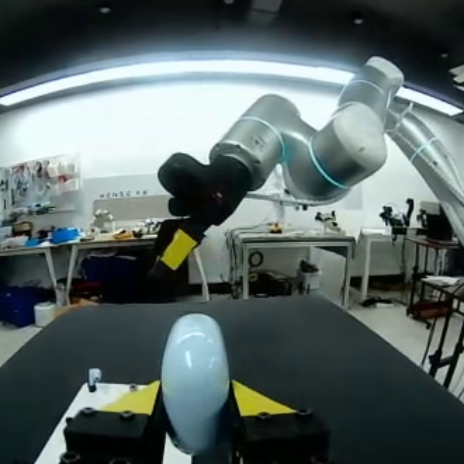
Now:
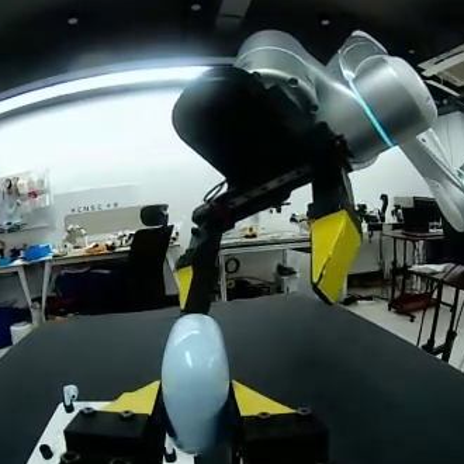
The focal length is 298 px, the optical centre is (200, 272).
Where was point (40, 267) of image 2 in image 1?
[66, 250]
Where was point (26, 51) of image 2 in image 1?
[58, 38]
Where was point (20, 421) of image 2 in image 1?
[43, 401]
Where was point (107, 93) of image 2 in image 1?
[140, 82]
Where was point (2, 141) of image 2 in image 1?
[33, 125]
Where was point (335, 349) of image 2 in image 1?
[333, 354]
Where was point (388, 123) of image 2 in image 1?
moved
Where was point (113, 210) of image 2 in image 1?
[141, 197]
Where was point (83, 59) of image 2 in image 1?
[116, 48]
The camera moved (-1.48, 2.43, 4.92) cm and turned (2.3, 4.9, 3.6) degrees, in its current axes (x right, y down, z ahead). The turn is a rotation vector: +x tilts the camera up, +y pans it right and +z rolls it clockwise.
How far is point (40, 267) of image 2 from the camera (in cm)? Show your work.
Same point in image 1: (66, 250)
Lens distortion: too large to triangulate
Estimated depth ≈ 276.3 cm
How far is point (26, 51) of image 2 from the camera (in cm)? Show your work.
Same point in image 1: (58, 38)
Lens distortion: too large to triangulate
Estimated depth ≈ 207.8 cm
